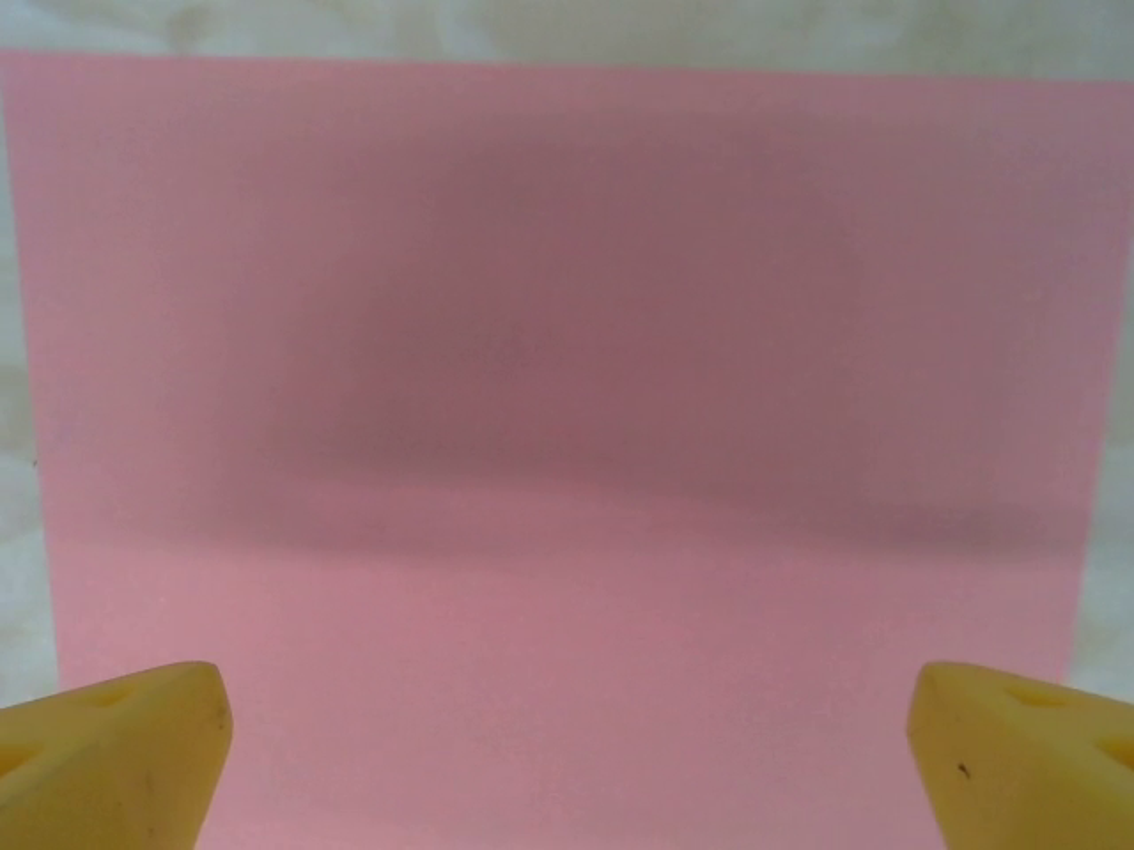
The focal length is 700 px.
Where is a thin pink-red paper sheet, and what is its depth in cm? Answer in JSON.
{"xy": [569, 432], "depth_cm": 12.2}
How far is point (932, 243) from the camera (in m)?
0.12
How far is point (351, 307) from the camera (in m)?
0.12
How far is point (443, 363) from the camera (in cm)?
12.0
